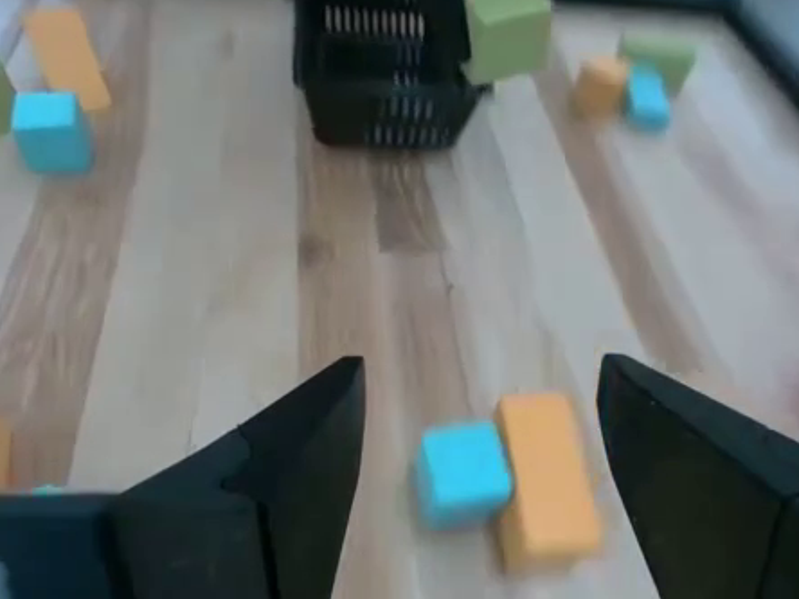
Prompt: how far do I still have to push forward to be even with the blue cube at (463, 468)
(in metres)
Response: Approximately 0.08 metres.

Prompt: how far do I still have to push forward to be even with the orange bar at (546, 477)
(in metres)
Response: Approximately 0.09 metres.

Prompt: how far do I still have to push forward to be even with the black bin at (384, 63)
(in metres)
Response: Approximately 0.36 metres.

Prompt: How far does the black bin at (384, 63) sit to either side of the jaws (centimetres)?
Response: For the black bin at (384, 63): 4 centimetres to the left.

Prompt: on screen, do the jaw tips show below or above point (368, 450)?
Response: In the picture, the jaw tips are above point (368, 450).

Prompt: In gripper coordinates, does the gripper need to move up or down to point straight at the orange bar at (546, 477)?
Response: To aim directly at the orange bar at (546, 477), the end effector must shift, in its own frame, down.

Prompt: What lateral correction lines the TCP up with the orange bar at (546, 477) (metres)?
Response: Approximately 0.03 metres to the right.

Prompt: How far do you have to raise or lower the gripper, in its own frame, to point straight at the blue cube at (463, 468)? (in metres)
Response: For the arm to point straight at the blue cube at (463, 468), its up/down shift in the gripper's frame is 0.09 metres down.

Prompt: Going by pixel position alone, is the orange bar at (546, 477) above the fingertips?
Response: No.

